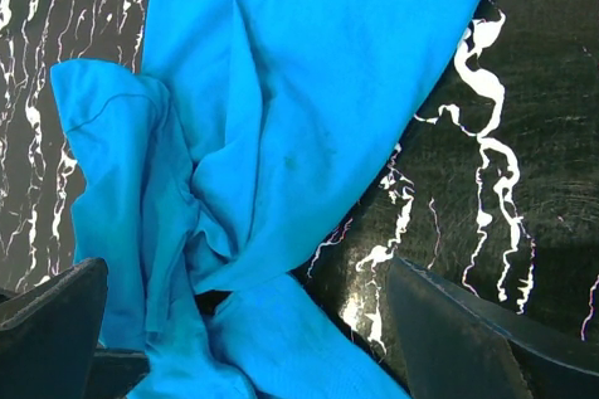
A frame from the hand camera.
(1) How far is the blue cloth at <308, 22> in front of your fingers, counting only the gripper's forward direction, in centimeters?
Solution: 20.7 centimeters or so.
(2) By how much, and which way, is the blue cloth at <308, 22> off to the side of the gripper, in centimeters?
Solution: Roughly 3.9 centimeters right.
